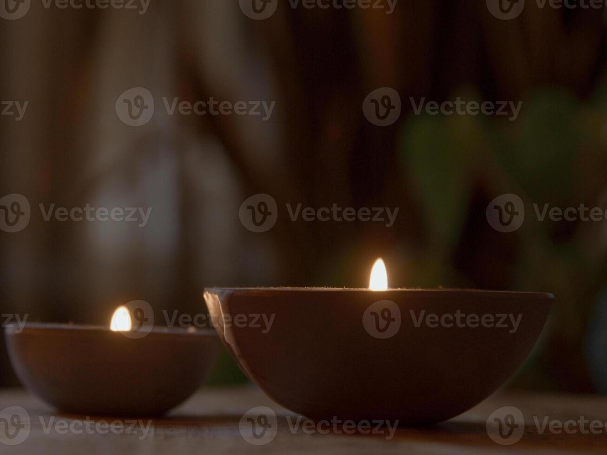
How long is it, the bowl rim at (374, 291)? Approximately 0.120 m.
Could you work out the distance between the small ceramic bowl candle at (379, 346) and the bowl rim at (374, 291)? Approximately 0.019 m.
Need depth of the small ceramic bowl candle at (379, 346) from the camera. Approximately 0.394 m.
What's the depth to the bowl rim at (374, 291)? Approximately 0.393 m.
